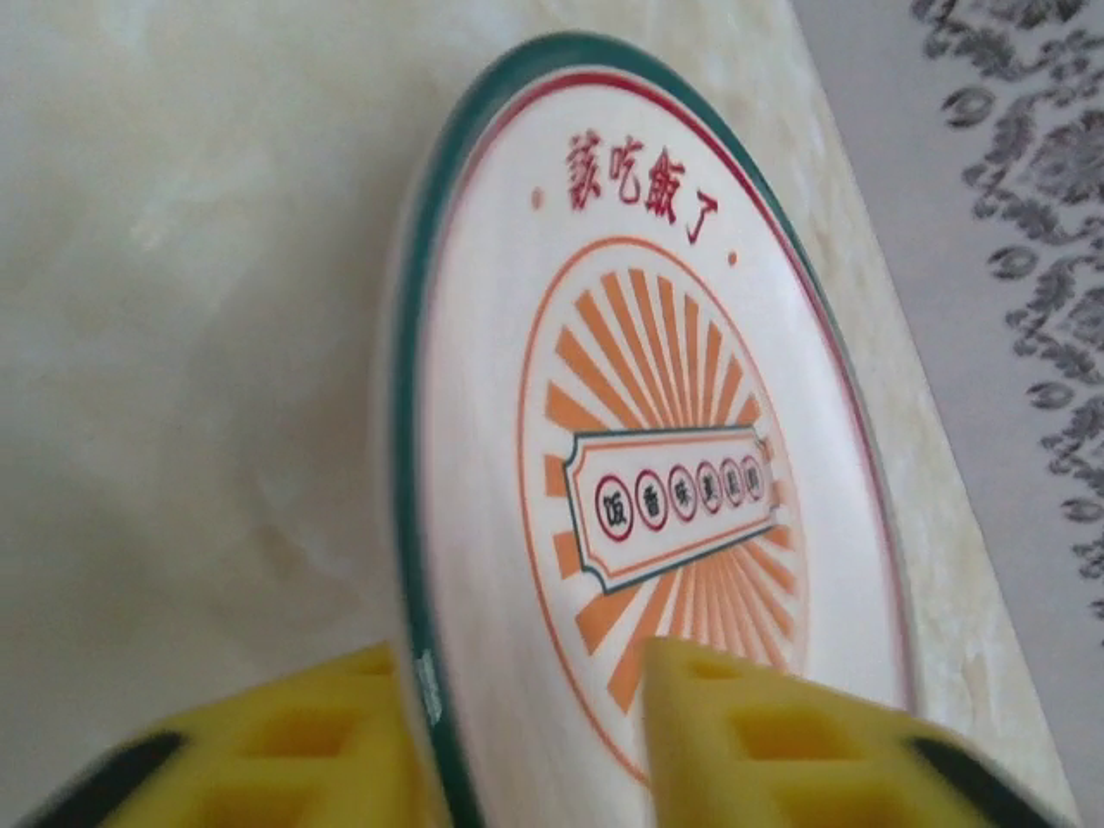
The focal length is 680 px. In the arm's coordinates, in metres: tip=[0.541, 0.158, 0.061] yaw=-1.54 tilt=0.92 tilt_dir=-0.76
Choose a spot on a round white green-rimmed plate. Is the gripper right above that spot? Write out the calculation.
Round white green-rimmed plate: pixel (675, 483)
Spot straight below the gripper: (387, 627)
Gap right in the picture ≈ 0.078 m
Gap up in the picture ≈ 0.030 m
Picture right, in the arm's axes = (cos(yaw), sin(yaw)) = (cos(-1.54), sin(-1.54)) = (0.031, -1.000)
Picture up, in the arm's axes = (-sin(yaw), cos(yaw)) = (1.000, 0.031)
Move = gap right × picture right + gap up × picture up = 0.078 × (0.031, -1.000) + 0.030 × (1.000, 0.031) = (0.032, -0.077) m
Goal = tip + move = (0.541, 0.158) + (0.032, -0.077) = (0.573, 0.081) m
Length of the move = √(0.032² + (-0.077)²) = 0.083 m
Lined up (within 0.02 m)? 0.083 ≥ 0.02, so no
